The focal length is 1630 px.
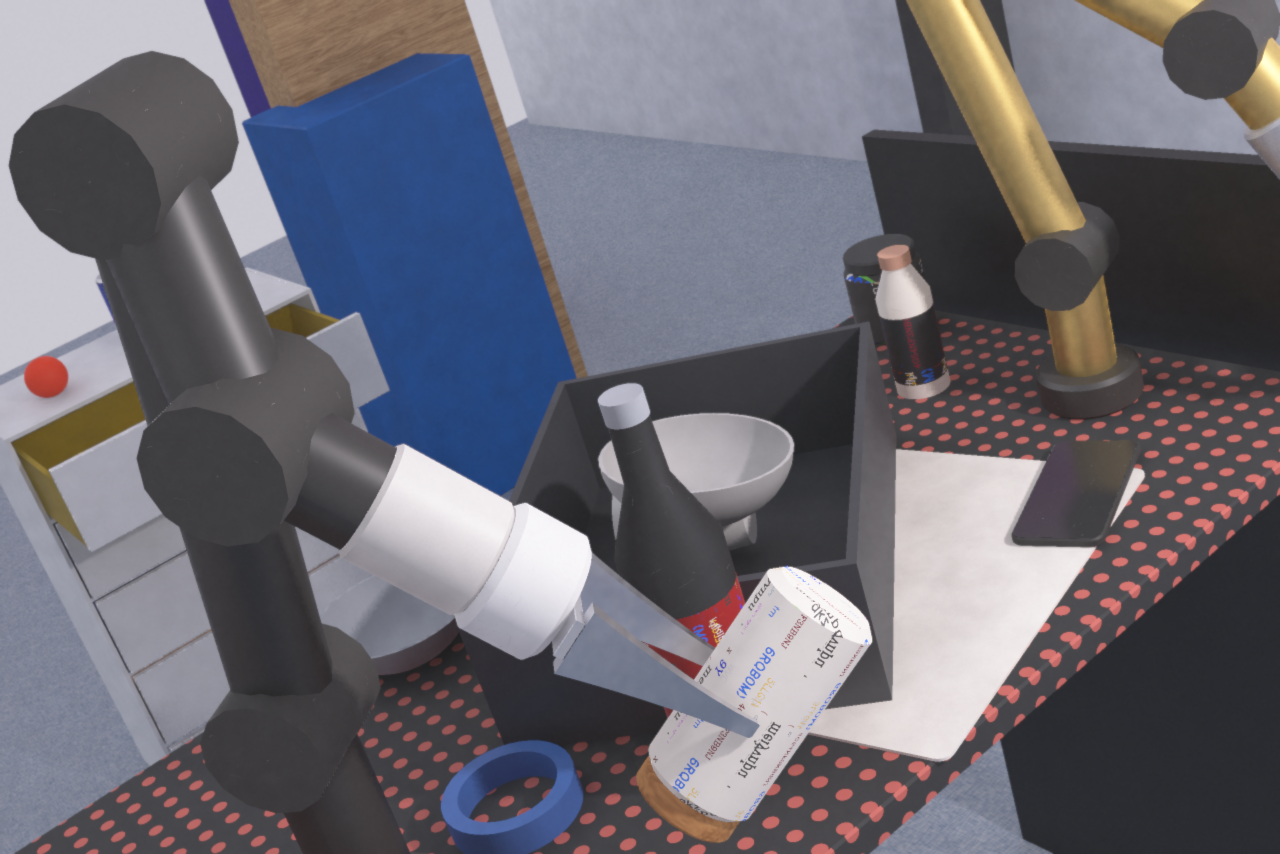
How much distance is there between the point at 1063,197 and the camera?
139.4 cm

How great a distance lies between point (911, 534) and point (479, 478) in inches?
87.37

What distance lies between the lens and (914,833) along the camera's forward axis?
2.273m

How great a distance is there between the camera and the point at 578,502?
151.7 centimetres

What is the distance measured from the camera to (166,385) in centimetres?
83.1

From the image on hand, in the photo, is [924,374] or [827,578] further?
[924,374]

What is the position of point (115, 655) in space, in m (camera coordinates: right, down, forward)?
(-0.855, 0.372, 2.651)

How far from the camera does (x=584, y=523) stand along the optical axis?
4.997 ft

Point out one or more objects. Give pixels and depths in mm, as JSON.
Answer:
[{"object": "bowl", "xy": [718, 461], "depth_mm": 1385}, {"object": "phone", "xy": [1077, 494], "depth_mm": 1334}]

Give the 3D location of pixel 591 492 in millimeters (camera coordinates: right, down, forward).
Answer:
(-47, 63, 1562)

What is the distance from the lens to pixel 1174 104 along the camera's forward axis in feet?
12.603

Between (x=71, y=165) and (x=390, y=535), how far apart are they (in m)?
0.242

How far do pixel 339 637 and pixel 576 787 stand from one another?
240mm

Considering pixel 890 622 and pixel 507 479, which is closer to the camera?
pixel 890 622

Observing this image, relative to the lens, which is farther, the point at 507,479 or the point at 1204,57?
the point at 507,479

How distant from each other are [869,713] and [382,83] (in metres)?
2.389

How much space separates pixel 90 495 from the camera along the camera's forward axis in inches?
93.34

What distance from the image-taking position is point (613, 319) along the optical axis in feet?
14.055
